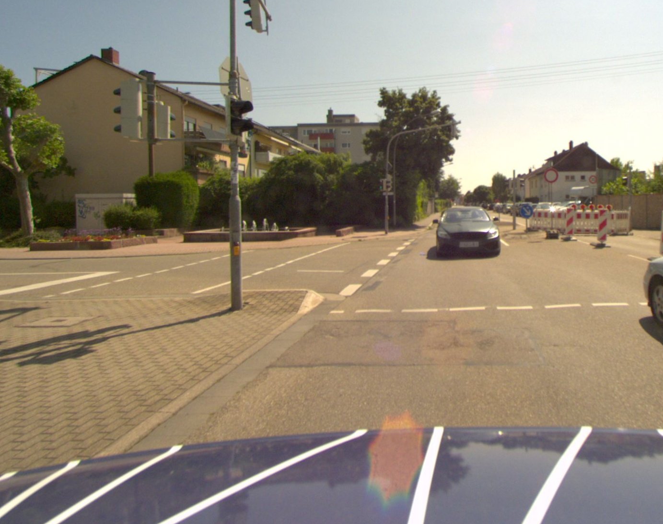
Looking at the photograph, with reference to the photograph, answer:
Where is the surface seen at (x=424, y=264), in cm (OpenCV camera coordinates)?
(267, 8, 1205)

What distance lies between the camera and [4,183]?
3326 cm

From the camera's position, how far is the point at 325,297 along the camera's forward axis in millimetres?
8603

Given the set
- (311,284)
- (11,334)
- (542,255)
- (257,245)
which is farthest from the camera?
(257,245)

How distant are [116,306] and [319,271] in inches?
182

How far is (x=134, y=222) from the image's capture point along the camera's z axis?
94.3 ft

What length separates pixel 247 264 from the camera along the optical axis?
47.0ft

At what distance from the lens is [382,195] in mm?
28361

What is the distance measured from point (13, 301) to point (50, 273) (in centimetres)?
493

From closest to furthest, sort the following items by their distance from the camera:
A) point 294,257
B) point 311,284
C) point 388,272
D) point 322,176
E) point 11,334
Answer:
point 11,334, point 311,284, point 388,272, point 294,257, point 322,176

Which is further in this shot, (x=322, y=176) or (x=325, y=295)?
(x=322, y=176)

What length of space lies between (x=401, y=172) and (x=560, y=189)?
41.6 meters

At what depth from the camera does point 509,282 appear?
857cm

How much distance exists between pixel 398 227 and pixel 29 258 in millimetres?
18013

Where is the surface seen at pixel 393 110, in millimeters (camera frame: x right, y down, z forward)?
(4611, -11115, 31069)

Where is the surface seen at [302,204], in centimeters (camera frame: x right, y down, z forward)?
(-166, -401, 3126)

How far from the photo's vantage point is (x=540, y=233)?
18.1 metres

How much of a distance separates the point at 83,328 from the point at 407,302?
475 cm

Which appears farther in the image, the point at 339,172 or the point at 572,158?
the point at 572,158

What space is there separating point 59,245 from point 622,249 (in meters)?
21.4

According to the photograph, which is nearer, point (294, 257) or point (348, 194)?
point (294, 257)

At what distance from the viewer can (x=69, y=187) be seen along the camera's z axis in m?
35.9

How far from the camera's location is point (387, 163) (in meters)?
28.5
